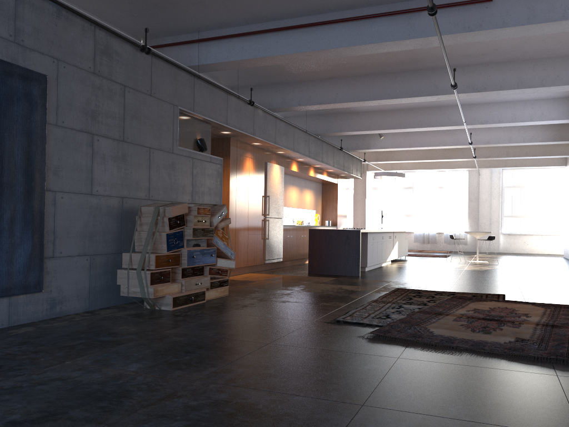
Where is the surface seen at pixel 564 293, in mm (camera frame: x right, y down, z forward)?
(4155, 1113, 7879)

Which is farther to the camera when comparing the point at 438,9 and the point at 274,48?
the point at 274,48

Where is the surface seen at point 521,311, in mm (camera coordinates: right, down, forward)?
(2616, 1050, 5957)

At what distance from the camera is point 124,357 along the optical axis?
368 centimetres

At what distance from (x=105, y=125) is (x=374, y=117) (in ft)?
26.1

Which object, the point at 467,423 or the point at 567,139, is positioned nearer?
the point at 467,423

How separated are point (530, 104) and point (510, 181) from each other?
1171 centimetres

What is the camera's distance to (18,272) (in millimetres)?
4750

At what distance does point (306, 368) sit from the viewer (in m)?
3.47

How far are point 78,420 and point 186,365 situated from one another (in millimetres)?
1067

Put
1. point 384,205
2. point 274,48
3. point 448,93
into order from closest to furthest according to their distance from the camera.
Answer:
point 274,48
point 448,93
point 384,205

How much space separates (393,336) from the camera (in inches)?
174

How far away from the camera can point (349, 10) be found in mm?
6708

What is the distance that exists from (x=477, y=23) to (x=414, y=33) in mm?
771

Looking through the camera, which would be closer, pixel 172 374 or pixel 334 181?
pixel 172 374

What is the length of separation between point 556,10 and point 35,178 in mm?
6073

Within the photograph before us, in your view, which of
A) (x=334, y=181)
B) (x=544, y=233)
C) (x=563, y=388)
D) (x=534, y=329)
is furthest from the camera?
(x=544, y=233)

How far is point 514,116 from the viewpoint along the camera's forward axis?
1128 centimetres

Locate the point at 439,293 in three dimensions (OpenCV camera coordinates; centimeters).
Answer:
(205, 106, 752)

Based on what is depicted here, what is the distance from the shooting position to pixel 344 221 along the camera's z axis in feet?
55.4

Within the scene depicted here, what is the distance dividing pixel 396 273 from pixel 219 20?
256 inches

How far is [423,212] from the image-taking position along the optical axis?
2315 centimetres

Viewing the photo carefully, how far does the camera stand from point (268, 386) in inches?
121
